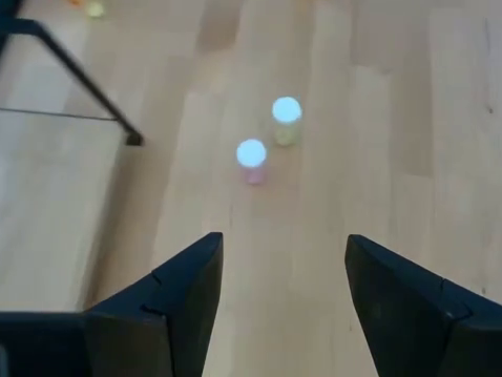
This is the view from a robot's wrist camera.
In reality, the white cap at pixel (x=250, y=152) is 0.026 meters wide.
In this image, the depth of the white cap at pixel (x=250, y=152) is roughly 0.306 meters.
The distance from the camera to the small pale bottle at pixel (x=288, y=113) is 0.317 meters.
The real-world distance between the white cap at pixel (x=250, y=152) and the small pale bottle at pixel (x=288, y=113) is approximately 0.053 meters.
